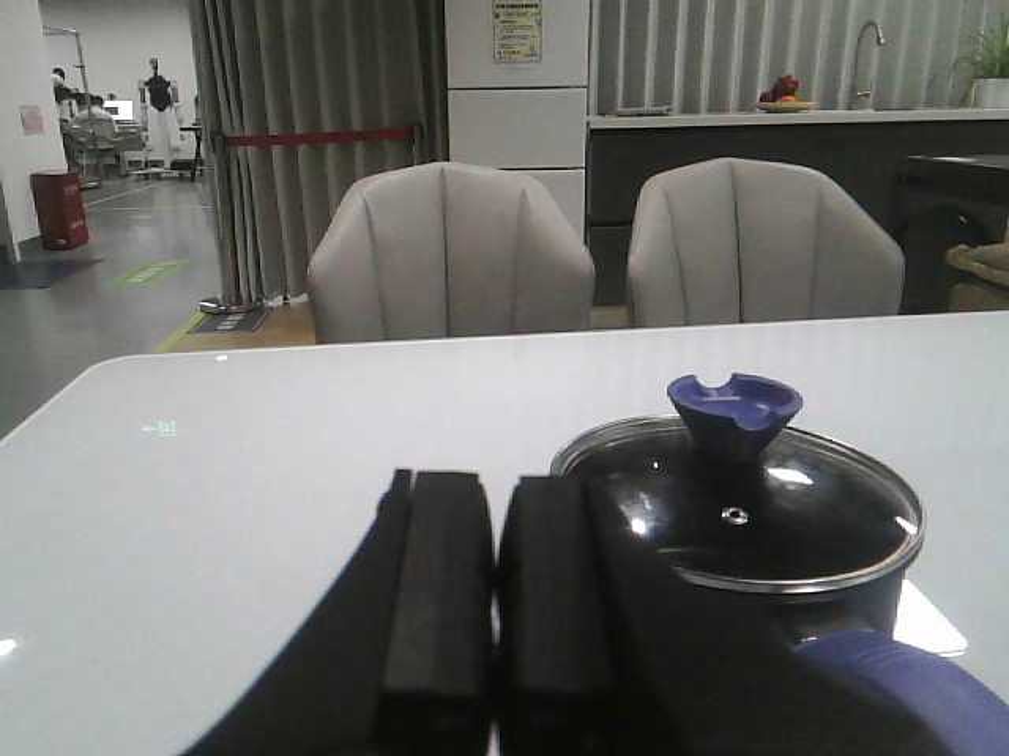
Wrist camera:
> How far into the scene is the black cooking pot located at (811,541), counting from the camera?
About 33.0 cm.
